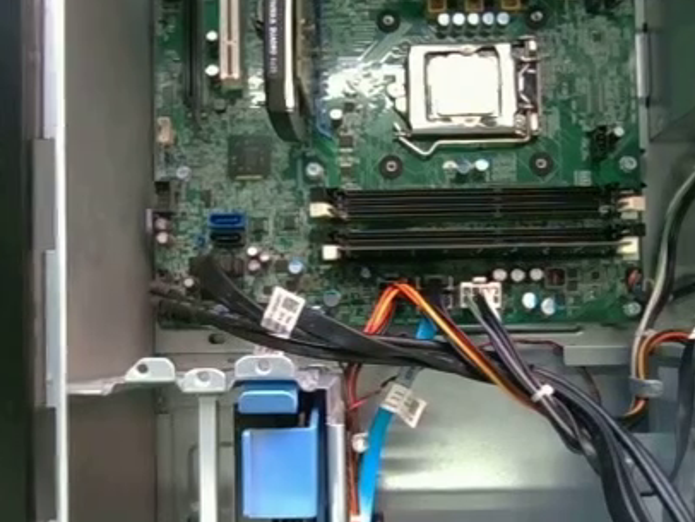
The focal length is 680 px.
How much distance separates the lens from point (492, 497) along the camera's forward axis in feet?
1.123

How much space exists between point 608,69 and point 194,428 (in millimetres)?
280

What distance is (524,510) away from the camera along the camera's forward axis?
341 mm

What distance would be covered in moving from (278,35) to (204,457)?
173 millimetres

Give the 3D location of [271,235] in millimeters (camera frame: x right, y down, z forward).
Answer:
(-38, -12, 343)

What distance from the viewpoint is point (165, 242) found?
335mm

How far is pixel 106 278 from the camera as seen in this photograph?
0.279 metres

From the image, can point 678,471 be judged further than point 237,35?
No

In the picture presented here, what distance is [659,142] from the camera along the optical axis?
13.93 inches

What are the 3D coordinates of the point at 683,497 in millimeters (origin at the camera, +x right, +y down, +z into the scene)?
(136, 95, 263)

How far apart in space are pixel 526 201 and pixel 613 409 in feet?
0.380

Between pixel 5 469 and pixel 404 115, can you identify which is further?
pixel 404 115

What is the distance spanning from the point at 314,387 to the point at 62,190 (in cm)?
9.2

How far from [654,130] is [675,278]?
0.075 m

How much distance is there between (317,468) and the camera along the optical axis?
0.196m

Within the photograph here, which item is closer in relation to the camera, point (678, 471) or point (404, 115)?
point (678, 471)

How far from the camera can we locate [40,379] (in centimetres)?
18.6

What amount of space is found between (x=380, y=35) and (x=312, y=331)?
0.168 m

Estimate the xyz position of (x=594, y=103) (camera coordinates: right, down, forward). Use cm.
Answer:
(12.4, -7.8, 34.7)

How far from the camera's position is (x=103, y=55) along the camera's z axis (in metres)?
0.291

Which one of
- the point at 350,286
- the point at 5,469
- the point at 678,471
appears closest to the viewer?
the point at 5,469

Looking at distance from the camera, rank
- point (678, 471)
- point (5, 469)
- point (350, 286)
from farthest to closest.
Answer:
point (350, 286)
point (678, 471)
point (5, 469)

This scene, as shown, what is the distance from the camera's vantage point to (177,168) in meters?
0.349
